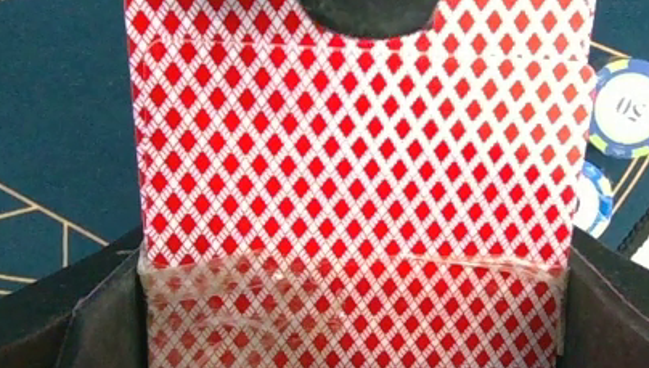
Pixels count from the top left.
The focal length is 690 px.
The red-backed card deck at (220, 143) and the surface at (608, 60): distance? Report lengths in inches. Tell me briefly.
Going straight from the red-backed card deck at (220, 143) to the surface at (608, 60) covers 9.1 inches.
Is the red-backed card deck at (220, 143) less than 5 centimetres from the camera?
no
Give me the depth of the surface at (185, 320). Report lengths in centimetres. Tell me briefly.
The distance from the camera to the surface at (185, 320) is 10.5 centimetres.
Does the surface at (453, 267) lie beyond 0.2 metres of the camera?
no
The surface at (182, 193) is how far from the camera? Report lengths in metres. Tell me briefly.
The depth of the surface at (182, 193) is 0.101 metres.
